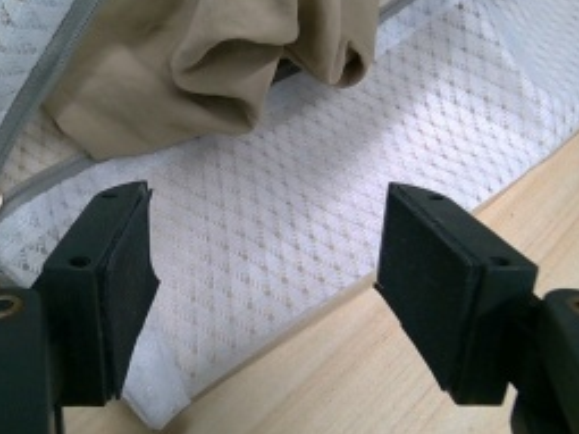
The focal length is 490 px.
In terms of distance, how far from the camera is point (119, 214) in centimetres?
8.4

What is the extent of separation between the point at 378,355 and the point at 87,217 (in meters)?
0.10

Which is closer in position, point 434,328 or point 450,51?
point 434,328

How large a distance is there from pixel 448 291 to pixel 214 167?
0.10m

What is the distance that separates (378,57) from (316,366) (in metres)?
0.12

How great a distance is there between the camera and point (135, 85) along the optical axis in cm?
14.4

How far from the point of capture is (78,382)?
0.07 meters

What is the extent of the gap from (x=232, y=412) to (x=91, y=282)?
0.09 meters

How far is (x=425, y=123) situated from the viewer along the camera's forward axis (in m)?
0.20

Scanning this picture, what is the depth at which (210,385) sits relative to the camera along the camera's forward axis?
0.14 metres

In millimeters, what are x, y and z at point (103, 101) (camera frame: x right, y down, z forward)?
(-57, -36, 146)

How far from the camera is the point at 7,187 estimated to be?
0.14m

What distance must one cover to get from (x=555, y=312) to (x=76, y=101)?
0.14 metres

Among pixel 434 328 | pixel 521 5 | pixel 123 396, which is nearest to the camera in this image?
pixel 434 328

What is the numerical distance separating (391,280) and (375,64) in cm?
12.0

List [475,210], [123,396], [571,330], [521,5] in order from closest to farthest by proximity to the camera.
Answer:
1. [571,330]
2. [123,396]
3. [475,210]
4. [521,5]

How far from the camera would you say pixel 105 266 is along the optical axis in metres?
0.07

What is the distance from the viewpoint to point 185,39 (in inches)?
4.71

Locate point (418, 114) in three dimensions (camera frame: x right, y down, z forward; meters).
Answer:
(0.049, -0.039, 0.196)

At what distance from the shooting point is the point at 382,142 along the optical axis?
0.19 meters

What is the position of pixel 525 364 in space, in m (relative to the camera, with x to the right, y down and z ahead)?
(0.035, 0.022, 0.077)

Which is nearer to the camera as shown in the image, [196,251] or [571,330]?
[571,330]
